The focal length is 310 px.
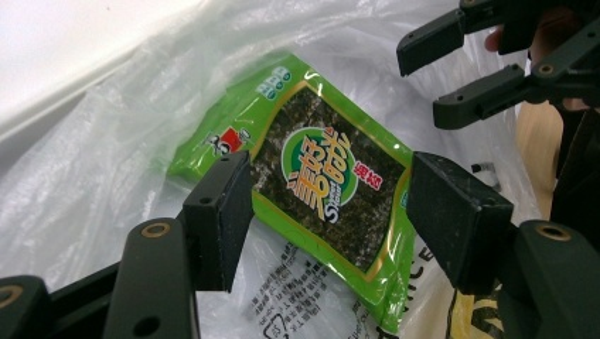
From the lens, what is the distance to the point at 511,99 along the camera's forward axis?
149mm

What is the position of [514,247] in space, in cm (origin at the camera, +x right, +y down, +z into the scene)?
(4.8, 1.8, 6.9)

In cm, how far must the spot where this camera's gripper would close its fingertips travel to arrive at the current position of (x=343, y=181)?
7.3

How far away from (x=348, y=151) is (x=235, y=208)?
0.388 ft

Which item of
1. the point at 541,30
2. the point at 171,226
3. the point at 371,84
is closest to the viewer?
the point at 171,226

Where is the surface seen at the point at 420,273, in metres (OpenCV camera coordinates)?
(0.077, 0.067, 0.196)

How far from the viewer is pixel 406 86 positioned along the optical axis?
0.262 meters

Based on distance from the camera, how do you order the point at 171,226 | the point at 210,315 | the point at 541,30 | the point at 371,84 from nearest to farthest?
the point at 171,226 < the point at 210,315 < the point at 541,30 < the point at 371,84

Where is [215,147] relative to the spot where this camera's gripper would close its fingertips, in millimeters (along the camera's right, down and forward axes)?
(-51, -13, 39)

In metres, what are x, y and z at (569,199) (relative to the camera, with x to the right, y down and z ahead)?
(0.283, 0.032, 0.320)

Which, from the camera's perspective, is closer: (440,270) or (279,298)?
(279,298)

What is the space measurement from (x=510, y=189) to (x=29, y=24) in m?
0.294

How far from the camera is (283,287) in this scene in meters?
0.152

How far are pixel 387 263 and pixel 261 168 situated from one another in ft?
0.289

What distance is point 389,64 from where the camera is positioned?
0.858ft

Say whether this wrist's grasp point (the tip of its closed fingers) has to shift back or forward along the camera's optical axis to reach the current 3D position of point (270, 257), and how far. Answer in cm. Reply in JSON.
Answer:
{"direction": "forward", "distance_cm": 4.5}

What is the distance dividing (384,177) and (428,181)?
0.104m

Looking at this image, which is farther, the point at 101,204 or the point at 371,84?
the point at 371,84

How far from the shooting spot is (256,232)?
0.518 ft

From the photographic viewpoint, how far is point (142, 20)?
188 mm

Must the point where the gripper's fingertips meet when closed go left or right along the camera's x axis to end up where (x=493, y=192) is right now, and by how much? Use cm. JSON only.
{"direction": "right", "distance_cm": 3.8}

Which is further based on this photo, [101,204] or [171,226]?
[101,204]

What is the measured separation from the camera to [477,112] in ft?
0.501

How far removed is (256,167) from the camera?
0.160 m

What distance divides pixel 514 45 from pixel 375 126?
9.4 centimetres

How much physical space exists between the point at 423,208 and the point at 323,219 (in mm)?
79

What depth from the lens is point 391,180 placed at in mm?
197
